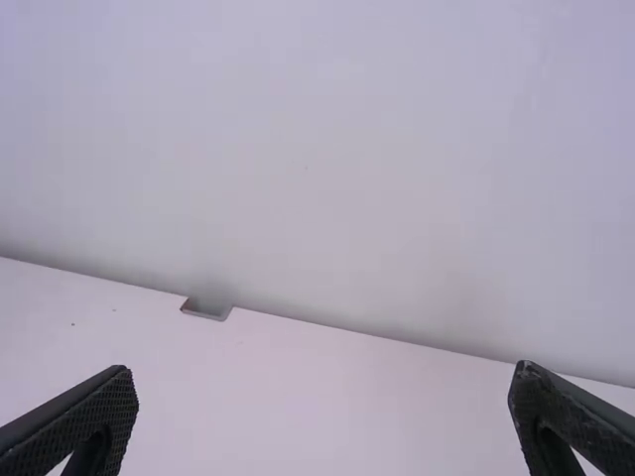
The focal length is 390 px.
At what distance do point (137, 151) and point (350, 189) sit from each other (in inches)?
10.38

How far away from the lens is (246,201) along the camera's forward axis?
47.4 centimetres

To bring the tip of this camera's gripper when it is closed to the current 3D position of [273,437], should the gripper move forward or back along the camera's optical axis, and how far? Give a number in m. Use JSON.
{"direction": "forward", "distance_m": 0.285}

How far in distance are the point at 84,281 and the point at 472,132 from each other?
541 millimetres

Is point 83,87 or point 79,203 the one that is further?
point 79,203

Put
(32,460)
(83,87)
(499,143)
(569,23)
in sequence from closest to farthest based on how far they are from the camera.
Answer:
(32,460) < (569,23) < (499,143) < (83,87)

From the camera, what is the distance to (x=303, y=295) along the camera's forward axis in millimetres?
526

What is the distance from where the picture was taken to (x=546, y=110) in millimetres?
360

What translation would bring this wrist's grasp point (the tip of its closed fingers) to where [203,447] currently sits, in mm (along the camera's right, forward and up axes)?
(-109, 270, -159)

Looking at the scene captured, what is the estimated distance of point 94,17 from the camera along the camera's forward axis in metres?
0.403

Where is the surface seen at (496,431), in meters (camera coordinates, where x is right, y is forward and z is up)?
(0.187, 0.406, -0.199)

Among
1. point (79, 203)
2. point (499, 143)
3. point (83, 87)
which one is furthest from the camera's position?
point (79, 203)

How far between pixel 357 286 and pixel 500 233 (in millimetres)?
180

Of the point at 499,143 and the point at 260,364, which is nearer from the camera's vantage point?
the point at 499,143

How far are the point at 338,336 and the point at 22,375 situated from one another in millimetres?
357

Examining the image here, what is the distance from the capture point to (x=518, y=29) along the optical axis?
334 mm

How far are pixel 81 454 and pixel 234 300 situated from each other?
48.2 cm

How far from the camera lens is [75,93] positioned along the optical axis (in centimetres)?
45.0

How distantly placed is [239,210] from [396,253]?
0.198m

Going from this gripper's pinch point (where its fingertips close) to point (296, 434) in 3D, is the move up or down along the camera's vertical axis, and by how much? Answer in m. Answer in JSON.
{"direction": "down", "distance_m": 0.156}

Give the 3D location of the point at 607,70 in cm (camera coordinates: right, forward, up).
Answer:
(25.2, 33.6, 15.0)

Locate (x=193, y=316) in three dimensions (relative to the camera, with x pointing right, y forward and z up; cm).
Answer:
(-16.5, 51.2, -9.8)

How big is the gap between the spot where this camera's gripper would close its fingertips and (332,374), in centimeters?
37.7

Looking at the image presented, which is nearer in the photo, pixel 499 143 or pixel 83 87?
pixel 499 143

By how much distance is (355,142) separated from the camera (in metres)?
0.410

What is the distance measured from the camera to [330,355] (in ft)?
1.563

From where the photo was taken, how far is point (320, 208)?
0.457 meters
